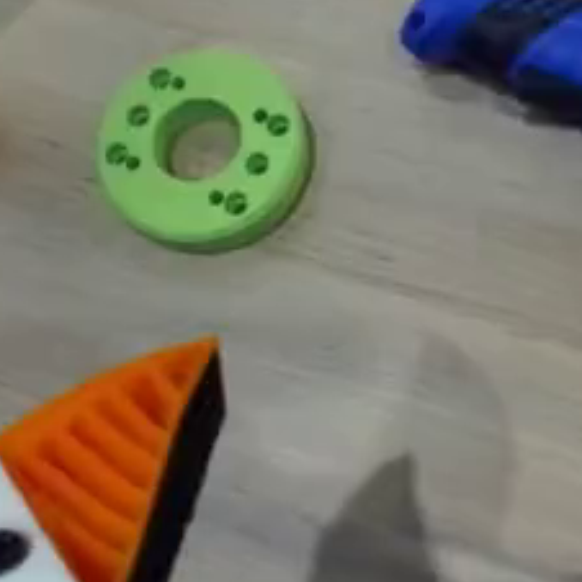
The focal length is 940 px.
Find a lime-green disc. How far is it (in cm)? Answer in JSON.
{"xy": [215, 212], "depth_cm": 39.0}
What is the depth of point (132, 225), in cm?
39.7
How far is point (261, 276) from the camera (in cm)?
40.2
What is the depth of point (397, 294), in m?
0.395
